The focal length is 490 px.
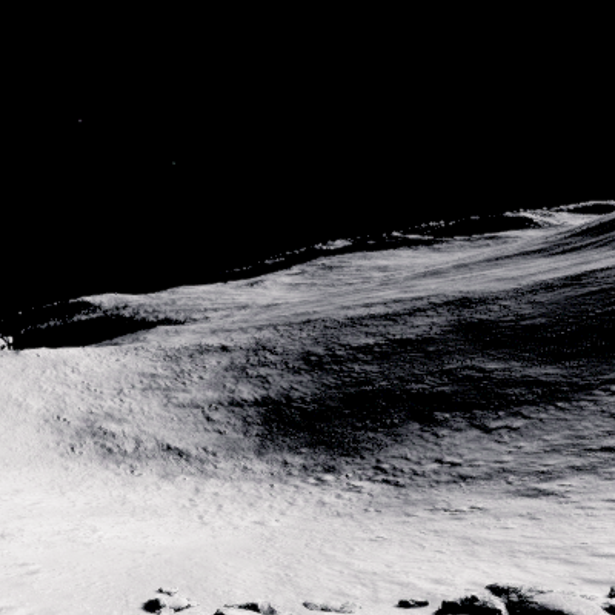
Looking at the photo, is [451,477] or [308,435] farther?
[308,435]

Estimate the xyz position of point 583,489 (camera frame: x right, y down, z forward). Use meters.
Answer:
(12.79, 8.79, 25.62)

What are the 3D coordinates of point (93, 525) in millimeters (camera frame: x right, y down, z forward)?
(-9980, 10175, 21375)

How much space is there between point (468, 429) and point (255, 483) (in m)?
17.5

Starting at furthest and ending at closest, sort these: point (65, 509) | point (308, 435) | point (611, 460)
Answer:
1. point (308, 435)
2. point (611, 460)
3. point (65, 509)

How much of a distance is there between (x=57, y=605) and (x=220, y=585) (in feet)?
16.3

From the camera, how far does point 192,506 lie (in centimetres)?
3133

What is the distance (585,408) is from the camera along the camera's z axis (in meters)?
39.1

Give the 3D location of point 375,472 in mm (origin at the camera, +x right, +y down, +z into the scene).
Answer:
(4794, 12592, 38015)

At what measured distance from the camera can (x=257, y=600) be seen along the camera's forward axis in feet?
38.9

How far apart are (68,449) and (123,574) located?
122 ft

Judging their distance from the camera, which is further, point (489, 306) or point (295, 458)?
point (489, 306)

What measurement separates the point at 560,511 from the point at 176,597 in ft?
59.4

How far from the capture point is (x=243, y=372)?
235 ft

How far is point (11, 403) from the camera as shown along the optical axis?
53909mm

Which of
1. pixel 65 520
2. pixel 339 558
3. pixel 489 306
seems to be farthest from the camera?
pixel 489 306

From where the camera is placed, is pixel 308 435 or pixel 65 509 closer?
pixel 65 509

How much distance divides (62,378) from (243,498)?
146ft

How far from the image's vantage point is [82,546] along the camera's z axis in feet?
54.6

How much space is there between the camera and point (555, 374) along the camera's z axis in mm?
48366

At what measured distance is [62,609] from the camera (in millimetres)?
10418

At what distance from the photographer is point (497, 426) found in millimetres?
40478

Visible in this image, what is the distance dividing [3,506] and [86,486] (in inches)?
582
